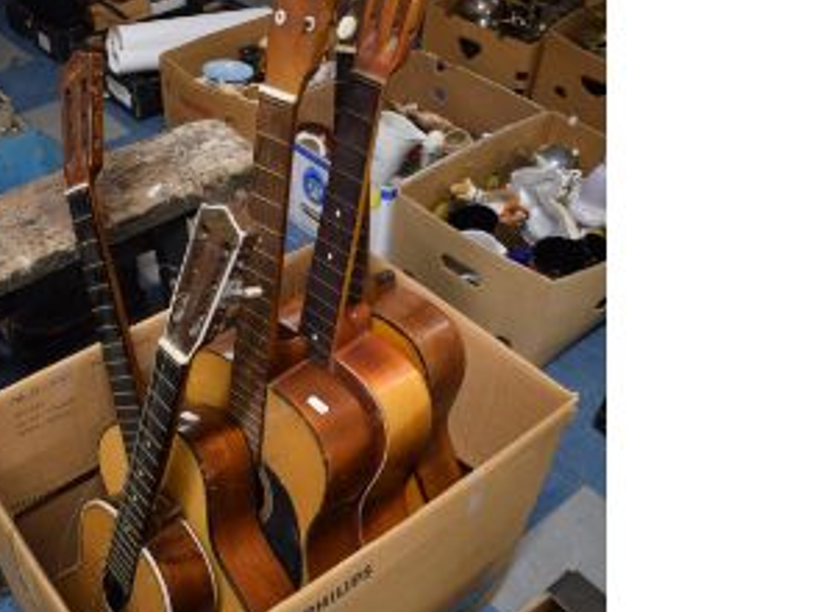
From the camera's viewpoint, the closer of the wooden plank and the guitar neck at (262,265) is the guitar neck.
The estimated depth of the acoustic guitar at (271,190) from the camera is 4.4 ft.
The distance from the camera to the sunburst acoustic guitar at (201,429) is 4.7 ft.
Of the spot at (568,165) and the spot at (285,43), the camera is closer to the spot at (285,43).
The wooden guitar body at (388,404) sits 4.8 ft from the camera.
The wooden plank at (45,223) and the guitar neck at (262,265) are 1.7 ft apart.
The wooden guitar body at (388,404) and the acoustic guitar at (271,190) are 1.0 ft apart.
